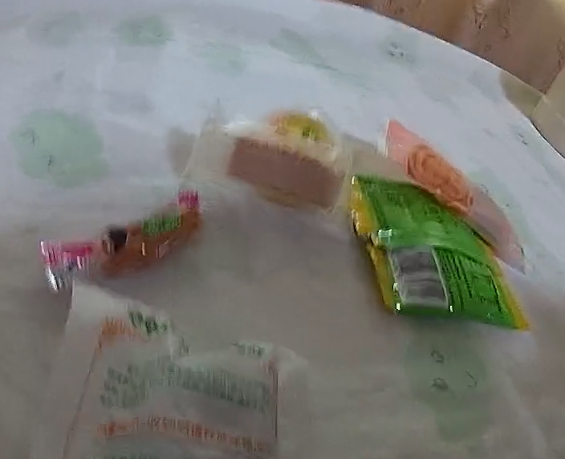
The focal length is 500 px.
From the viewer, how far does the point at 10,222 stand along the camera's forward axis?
182mm

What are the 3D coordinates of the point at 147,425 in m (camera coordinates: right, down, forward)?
(-0.034, 0.049, 0.115)

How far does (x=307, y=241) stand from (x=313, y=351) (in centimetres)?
5.9

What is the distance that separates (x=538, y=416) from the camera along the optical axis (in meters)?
0.196

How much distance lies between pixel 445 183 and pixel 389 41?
0.866 feet

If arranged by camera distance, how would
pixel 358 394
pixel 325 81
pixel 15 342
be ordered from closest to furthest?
pixel 15 342, pixel 358 394, pixel 325 81

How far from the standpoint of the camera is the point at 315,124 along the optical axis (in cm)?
23.6

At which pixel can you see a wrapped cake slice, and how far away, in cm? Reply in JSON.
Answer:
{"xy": [283, 163], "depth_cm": 22.3}

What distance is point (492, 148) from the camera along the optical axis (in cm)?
38.7

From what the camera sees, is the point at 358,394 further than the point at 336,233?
No

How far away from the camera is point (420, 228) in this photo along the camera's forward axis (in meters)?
0.239

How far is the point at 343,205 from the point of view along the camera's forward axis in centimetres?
25.2

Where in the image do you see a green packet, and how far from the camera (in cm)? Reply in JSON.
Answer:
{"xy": [440, 255], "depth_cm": 22.9}

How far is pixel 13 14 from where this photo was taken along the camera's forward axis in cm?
33.4

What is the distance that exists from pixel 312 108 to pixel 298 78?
0.143 feet

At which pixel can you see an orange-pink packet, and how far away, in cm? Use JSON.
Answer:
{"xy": [448, 187], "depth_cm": 25.7}

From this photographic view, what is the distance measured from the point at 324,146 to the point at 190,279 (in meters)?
0.092

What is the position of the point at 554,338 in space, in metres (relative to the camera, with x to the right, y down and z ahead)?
(0.152, 0.049, 0.240)

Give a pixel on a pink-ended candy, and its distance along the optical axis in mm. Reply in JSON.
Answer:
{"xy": [123, 243], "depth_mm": 171}

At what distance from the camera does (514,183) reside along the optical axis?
0.355 metres

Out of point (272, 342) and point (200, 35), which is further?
point (200, 35)
